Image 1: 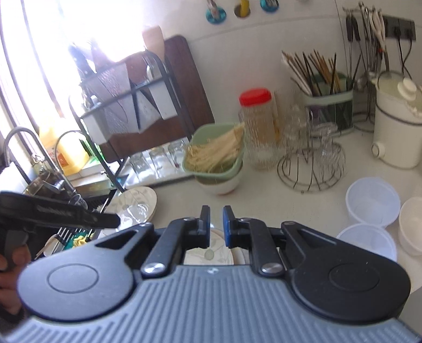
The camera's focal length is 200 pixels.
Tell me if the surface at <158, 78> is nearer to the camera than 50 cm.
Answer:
Yep
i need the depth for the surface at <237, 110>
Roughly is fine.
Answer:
Looks like 60 cm.
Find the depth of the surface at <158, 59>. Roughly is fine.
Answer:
I'd estimate 38 cm.
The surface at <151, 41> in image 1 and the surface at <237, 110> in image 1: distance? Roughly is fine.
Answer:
Roughly 33 cm in a straight line.
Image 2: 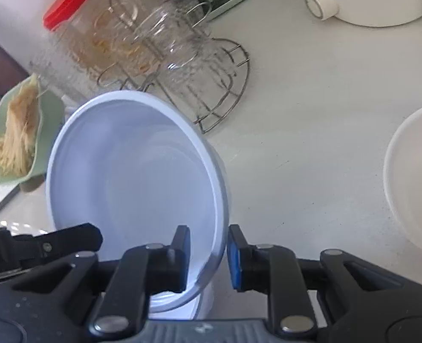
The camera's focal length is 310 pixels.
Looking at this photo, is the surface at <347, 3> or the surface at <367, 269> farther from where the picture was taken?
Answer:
The surface at <347, 3> is the more distant one.
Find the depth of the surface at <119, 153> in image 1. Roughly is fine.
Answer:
That's 62 cm.
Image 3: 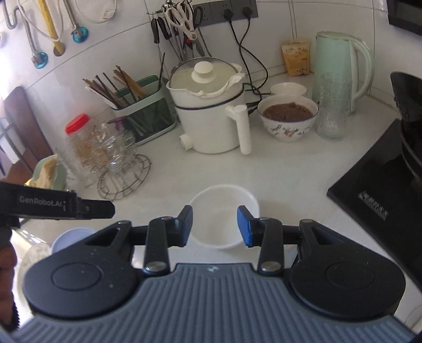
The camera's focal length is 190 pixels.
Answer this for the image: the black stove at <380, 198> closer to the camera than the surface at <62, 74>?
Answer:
Yep
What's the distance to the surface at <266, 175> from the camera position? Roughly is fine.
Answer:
39 cm, roughly.
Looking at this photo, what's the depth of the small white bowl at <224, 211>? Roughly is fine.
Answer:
It's roughly 35 cm from the lens.
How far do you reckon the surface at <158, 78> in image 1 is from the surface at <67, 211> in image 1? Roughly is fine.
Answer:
36 cm or so.
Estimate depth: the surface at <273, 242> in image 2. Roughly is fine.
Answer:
It's roughly 26 cm from the lens.
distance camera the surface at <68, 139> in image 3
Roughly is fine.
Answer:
It's roughly 46 cm from the lens.
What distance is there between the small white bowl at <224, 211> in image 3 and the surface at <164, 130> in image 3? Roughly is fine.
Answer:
Looks like 36 cm.
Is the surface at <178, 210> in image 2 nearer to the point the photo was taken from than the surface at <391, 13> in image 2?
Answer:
Yep
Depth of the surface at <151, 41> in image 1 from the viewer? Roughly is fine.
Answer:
It's 39 cm away.
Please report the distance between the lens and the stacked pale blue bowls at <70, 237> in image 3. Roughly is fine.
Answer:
29 cm, roughly.
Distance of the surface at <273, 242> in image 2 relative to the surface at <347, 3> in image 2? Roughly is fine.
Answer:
That's roughly 26 cm.
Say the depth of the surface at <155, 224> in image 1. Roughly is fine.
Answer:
About 48 cm from the camera.
